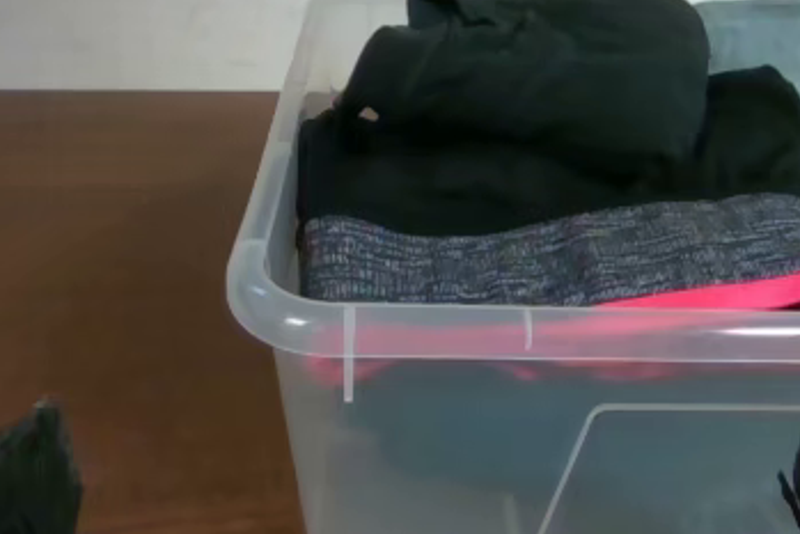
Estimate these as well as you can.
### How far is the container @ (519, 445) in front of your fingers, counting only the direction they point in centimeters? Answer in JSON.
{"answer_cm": 8.6}

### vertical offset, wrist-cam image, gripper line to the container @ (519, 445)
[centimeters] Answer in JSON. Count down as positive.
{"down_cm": 8.9}

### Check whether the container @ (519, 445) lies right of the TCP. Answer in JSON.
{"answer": true}

